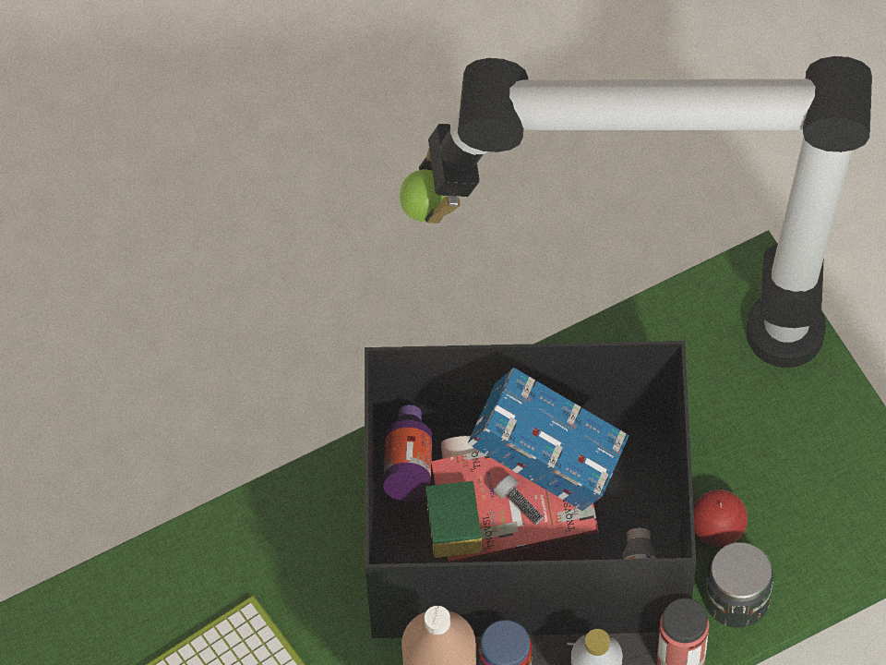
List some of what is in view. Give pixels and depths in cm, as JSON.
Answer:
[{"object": "bolt", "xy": [517, 498], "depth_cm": 442.4}, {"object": "sponge", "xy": [453, 519], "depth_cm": 439.2}]

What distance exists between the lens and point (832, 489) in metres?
4.57

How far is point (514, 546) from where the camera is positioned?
4.43 m

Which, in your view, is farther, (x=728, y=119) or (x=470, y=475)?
(x=470, y=475)

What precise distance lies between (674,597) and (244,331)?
1251 mm

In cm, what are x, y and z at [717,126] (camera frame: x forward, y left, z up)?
(416.6, -32.2, 24.2)

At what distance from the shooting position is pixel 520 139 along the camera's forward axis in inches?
165.84

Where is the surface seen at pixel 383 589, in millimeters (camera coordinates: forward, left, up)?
(4349, 73, -315)

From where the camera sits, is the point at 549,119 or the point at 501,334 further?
the point at 501,334

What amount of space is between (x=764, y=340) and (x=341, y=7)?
1332 mm

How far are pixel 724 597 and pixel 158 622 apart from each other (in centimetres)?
71.7

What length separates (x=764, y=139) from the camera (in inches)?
219.46

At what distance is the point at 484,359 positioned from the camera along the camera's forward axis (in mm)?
4453

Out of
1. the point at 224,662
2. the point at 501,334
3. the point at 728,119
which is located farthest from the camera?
the point at 501,334

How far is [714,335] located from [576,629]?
464mm

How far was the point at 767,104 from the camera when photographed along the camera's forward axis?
414.0 centimetres

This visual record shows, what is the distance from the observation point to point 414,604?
4.39 metres

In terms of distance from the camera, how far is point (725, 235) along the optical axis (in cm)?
549.6
